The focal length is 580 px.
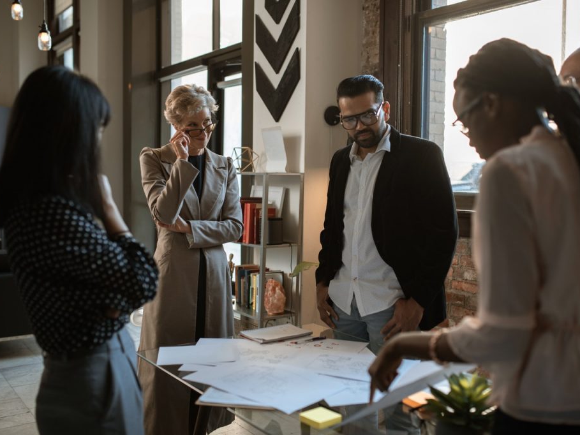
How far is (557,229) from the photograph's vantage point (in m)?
0.85

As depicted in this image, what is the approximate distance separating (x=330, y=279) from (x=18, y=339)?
12.6 ft

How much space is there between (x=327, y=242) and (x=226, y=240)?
49 cm

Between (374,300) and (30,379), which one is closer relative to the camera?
(374,300)

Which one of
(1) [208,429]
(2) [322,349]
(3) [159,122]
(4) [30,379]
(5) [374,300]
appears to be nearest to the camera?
(2) [322,349]

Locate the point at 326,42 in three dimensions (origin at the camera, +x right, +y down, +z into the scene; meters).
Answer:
(0.25, -1.22, 4.07)

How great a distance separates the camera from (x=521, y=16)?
317 cm

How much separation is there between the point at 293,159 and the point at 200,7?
2.61m

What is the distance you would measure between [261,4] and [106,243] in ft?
12.0

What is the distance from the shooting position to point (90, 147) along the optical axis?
1.31 m

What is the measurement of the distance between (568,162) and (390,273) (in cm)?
140

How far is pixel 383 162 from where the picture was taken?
2331 mm

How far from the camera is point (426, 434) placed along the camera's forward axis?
1365 millimetres

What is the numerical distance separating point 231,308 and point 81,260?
157cm

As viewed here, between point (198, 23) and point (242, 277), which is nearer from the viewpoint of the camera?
point (242, 277)

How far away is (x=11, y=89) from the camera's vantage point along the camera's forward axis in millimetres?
10387

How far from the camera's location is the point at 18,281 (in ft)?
4.24

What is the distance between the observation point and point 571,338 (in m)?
0.87

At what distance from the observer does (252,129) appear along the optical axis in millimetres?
4704

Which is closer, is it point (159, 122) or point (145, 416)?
point (145, 416)

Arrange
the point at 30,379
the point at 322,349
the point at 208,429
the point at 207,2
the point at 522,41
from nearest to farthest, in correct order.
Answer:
the point at 322,349 → the point at 208,429 → the point at 522,41 → the point at 30,379 → the point at 207,2

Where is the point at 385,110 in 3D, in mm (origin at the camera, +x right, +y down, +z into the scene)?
(394, -440, 2395)

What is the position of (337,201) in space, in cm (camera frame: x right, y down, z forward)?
(20, -7, 247)
